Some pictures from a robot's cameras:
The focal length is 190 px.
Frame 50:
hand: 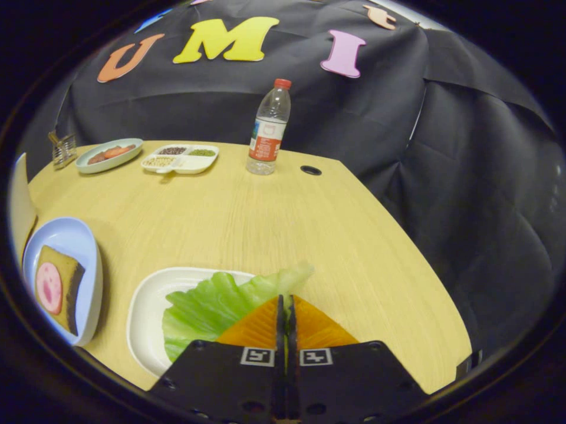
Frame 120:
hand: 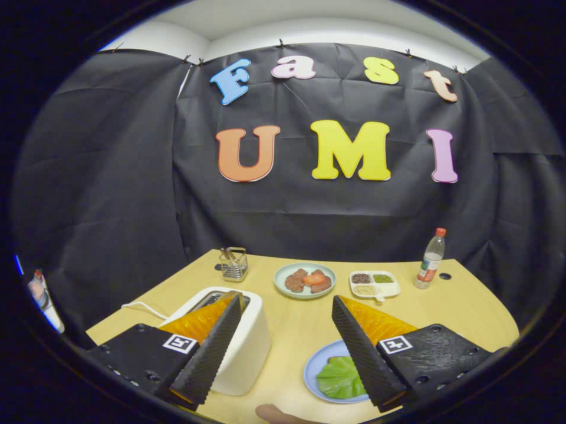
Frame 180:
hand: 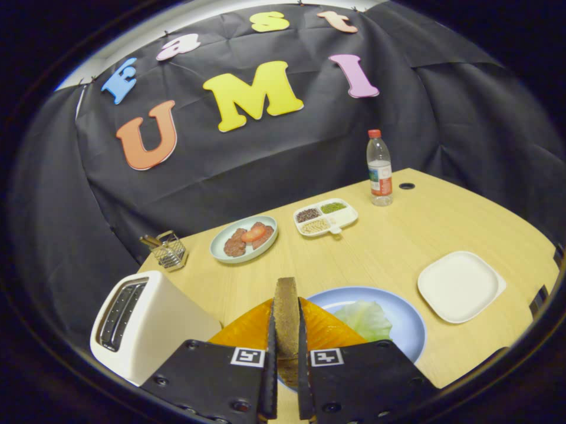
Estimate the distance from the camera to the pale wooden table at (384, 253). 330 mm.
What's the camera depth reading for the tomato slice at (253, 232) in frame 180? 527 mm.
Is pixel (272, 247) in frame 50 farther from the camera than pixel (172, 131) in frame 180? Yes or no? No.
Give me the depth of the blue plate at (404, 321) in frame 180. 168 mm.
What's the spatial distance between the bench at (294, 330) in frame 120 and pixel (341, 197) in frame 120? 631 mm.
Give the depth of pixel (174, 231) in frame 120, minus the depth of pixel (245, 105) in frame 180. 269 mm.
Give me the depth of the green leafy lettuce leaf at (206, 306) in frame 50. 134 mm.
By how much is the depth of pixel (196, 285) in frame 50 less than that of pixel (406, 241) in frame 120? 610 mm.
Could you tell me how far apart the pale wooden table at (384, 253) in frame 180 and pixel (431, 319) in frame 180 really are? 191 mm.
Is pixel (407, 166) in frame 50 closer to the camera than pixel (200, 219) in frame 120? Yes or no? Yes.
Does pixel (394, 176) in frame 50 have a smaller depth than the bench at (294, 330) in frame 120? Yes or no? No.
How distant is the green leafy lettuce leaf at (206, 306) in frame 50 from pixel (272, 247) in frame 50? 120 mm.
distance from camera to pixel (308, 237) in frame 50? 263 mm.
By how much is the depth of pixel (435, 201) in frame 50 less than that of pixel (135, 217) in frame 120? 131 mm.
